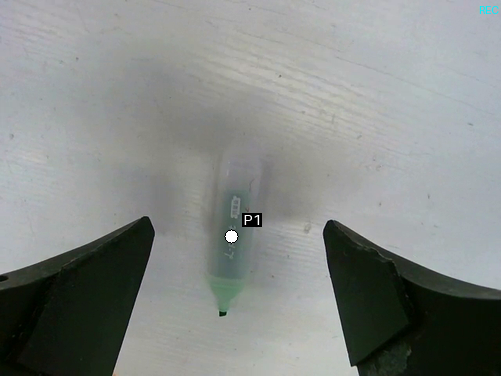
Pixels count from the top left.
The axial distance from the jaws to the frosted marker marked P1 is 1 cm.
